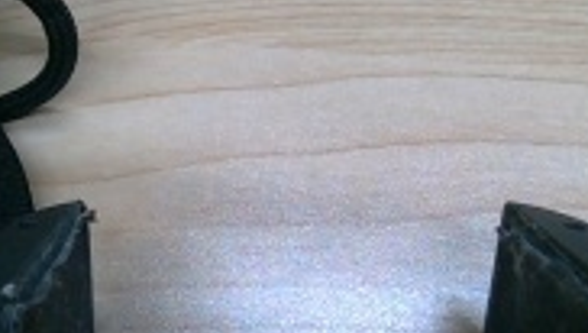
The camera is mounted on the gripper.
- Checking: how far is the point at (289, 92) from my camera right now?
- 13.9 centimetres
- Checking: how far is the point at (583, 98) from my camera right now?
- 14.2 centimetres
- Checking: how far is the point at (266, 308) from my camera right now?
- 11.4 centimetres
